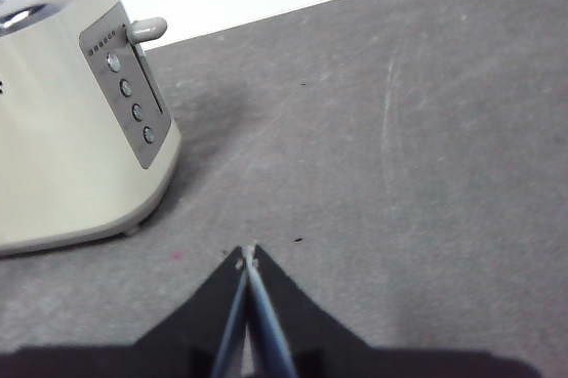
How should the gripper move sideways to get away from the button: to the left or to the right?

right

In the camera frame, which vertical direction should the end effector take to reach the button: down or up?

up

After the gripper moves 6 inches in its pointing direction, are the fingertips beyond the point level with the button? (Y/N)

N

